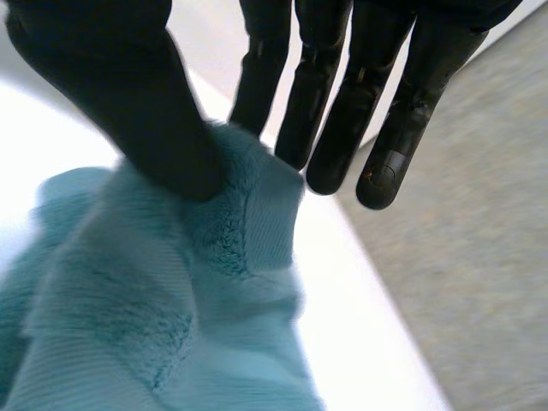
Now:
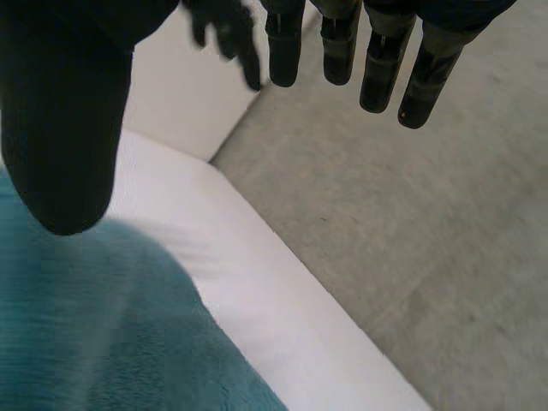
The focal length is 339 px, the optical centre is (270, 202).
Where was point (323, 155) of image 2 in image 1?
[455, 201]
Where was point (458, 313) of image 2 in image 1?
out of view
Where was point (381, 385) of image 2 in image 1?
out of view
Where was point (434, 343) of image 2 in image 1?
out of view
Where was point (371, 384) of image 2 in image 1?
out of view
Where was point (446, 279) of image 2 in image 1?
out of view
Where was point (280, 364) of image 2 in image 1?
out of view
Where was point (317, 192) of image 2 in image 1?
[437, 240]
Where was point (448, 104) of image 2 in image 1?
out of view
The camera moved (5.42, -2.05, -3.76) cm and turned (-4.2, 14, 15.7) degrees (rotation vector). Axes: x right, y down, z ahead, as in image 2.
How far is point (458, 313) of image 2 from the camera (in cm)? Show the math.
Match in image 1: out of view, so can't triangulate
Depth by eye ≈ 54.4 cm
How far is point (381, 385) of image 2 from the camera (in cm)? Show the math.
Match in image 1: out of view, so can't triangulate
Depth by eye ≈ 48.9 cm
